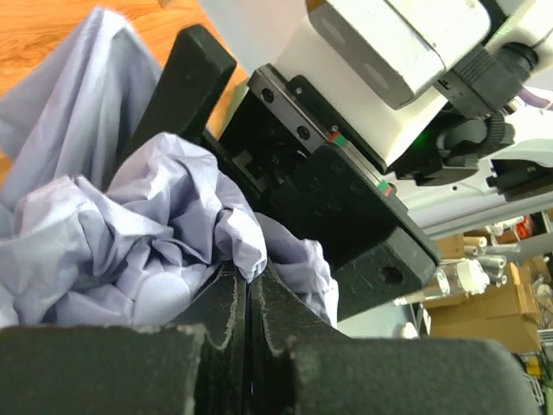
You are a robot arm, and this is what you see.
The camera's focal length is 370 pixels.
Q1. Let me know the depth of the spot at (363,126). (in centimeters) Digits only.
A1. 14.3

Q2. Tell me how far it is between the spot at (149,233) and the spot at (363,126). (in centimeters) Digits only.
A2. 8.7

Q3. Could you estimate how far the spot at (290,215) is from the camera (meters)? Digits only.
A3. 0.161

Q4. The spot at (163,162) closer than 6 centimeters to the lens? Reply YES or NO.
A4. NO

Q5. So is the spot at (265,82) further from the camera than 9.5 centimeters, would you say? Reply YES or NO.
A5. YES

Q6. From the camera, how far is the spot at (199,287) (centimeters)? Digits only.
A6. 12.0

